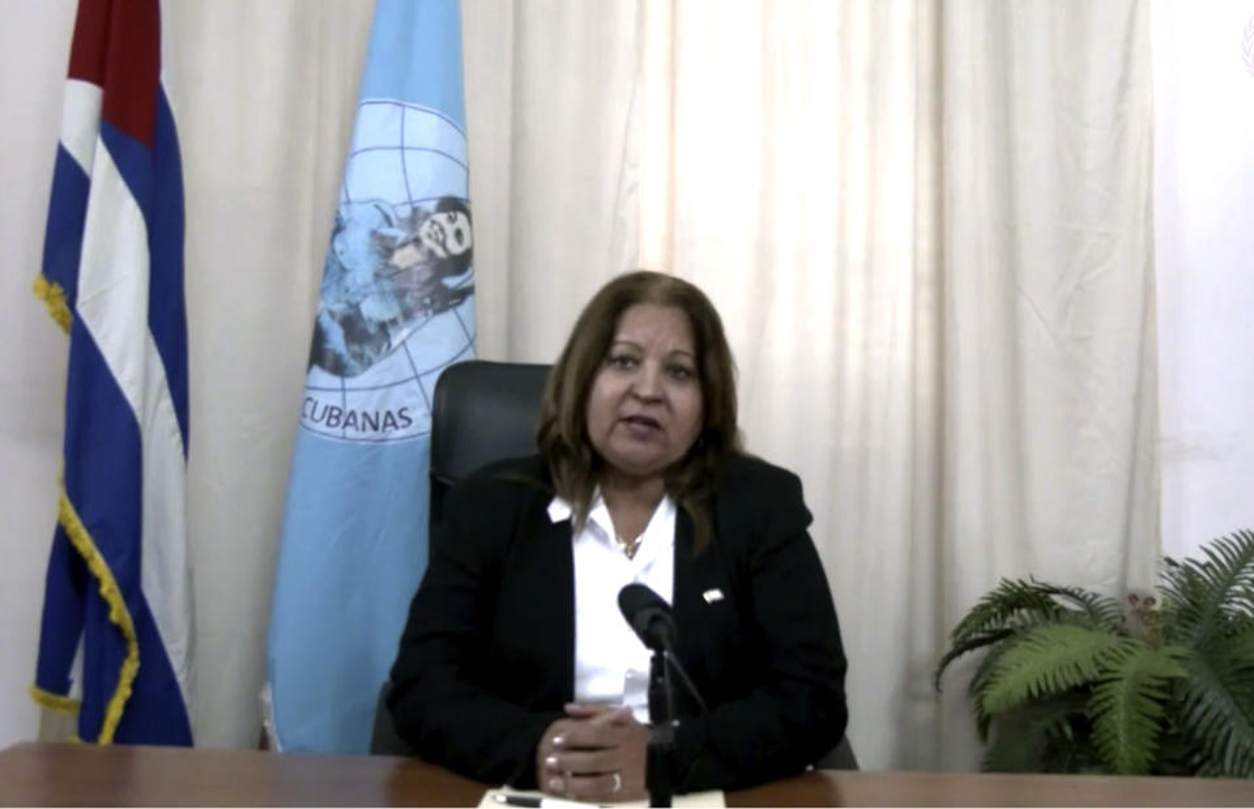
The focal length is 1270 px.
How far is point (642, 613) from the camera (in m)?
1.297
